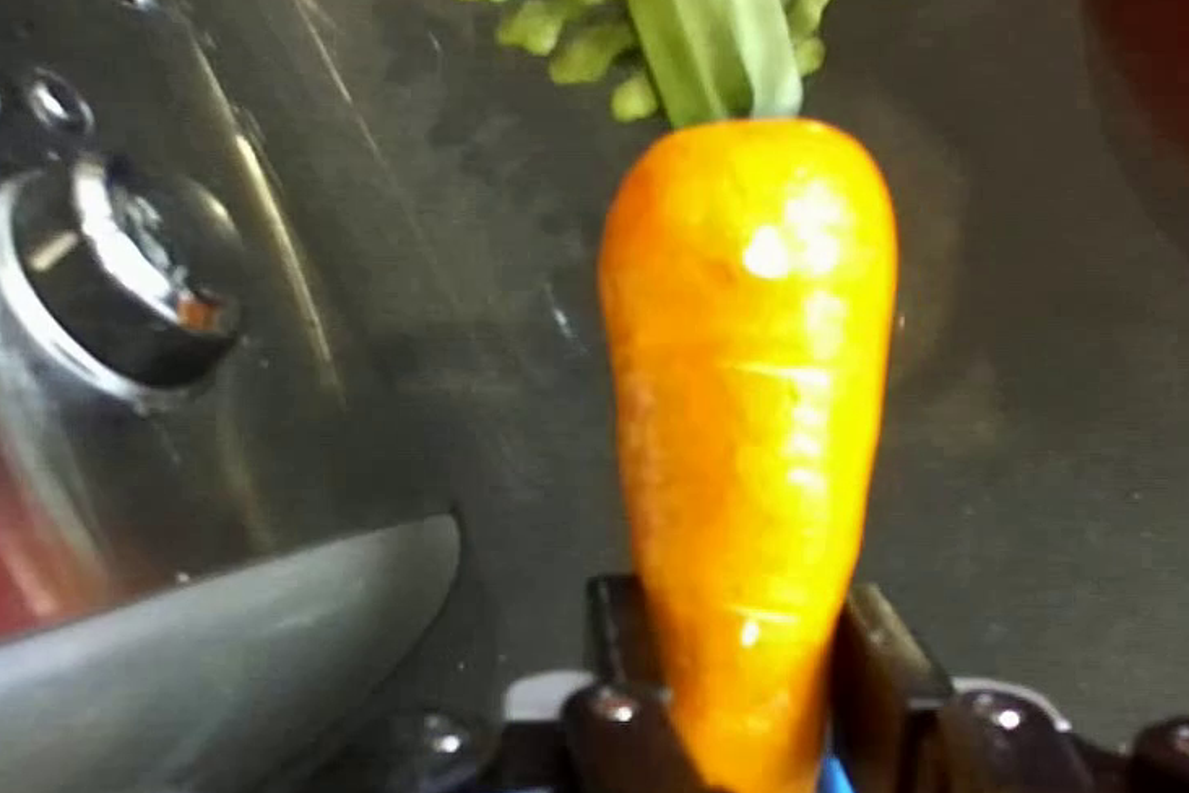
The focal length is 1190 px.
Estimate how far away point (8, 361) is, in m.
0.158
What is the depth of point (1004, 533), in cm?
23.8
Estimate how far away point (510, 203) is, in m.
0.263
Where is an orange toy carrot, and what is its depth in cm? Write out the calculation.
Pixel: (747, 247)
Edges: (626, 498), (864, 498)
Size in pixels = 864 − 626 = 238 px
Physical size ≈ 3.2 cm
Distance = focal length × physical size ÷ size in pixels = 1190 × 3.2 ÷ 238 = 16.0 cm
